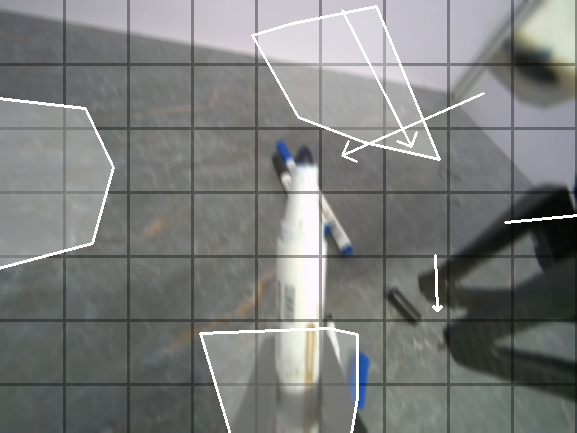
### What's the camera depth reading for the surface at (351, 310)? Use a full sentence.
Along the camera's viewing axis, the surface at (351, 310) is 23.9 centimetres out.

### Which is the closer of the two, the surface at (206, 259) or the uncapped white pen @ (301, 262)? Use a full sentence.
Between the surface at (206, 259) and the uncapped white pen @ (301, 262), the one closer to the camera is the uncapped white pen @ (301, 262).

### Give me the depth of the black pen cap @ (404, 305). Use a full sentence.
The image puts the black pen cap @ (404, 305) at a depth of 24.5 centimetres.

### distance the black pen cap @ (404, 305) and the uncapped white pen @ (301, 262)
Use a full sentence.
The direct distance between the black pen cap @ (404, 305) and the uncapped white pen @ (301, 262) works out to 22.8 centimetres.

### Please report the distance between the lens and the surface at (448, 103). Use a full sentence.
The surface at (448, 103) has a depth from the camera of 61.1 centimetres.

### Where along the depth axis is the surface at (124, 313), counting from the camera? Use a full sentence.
The surface at (124, 313) appears at a camera distance of 19.0 centimetres.

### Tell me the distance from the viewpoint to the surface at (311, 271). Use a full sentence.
From the viewpoint of this photo, the surface at (311, 271) is 6.3 centimetres away.

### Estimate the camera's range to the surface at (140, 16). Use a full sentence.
From the lens, the surface at (140, 16) is about 39.9 centimetres away.

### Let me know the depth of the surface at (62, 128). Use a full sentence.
From where the picture was taken, the surface at (62, 128) is about 26.7 centimetres away.

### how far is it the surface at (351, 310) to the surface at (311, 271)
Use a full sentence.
In the real scene, the surface at (351, 310) and the surface at (311, 271) are separated by 19.9 centimetres, point to point.

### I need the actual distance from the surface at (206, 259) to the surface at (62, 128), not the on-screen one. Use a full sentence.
Measured point to point, the surface at (206, 259) and the surface at (62, 128) are 21.6 centimetres apart.

